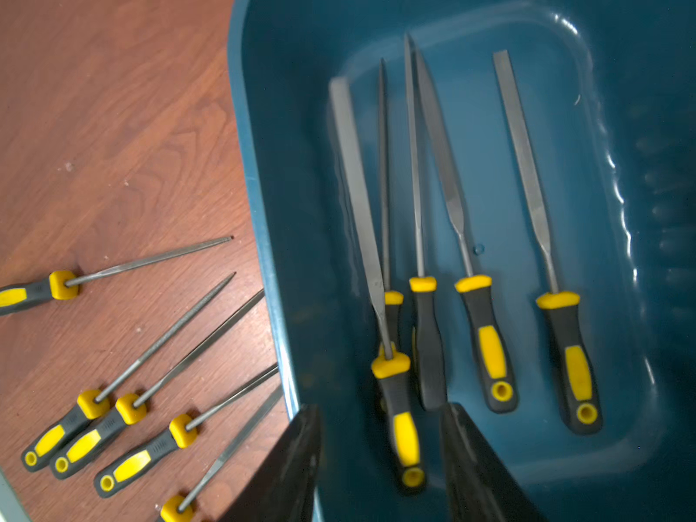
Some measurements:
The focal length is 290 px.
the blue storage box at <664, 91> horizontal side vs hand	Right.
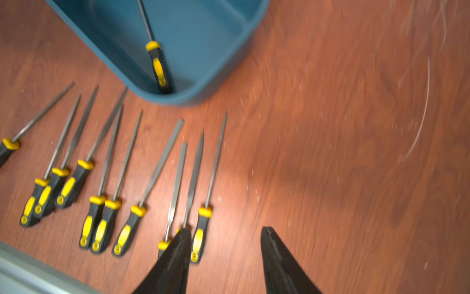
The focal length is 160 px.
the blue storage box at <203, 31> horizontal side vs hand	Left.
